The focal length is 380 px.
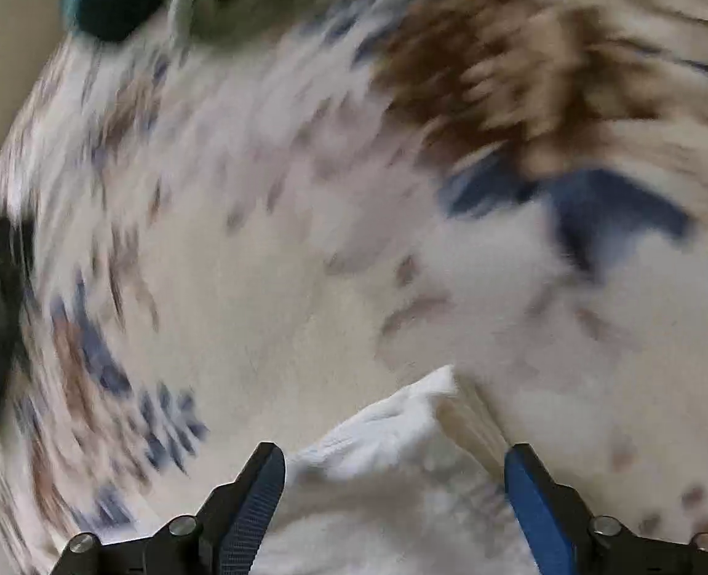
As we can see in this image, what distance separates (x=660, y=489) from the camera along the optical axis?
0.308 ft

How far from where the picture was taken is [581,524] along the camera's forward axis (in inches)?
2.38

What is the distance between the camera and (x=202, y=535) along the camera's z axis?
0.063m

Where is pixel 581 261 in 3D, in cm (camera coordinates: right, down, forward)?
(8.7, -1.3, 12.7)

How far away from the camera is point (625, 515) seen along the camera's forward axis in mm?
98

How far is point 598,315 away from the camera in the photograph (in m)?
0.121

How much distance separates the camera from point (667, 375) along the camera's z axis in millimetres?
104

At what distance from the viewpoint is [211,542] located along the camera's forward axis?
6.1cm

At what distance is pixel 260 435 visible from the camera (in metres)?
0.180

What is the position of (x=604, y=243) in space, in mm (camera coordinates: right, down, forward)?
(96, -21, 123)

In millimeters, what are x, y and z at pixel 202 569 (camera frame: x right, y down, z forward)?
(-33, 54, 56)

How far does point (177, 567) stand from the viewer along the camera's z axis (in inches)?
2.05
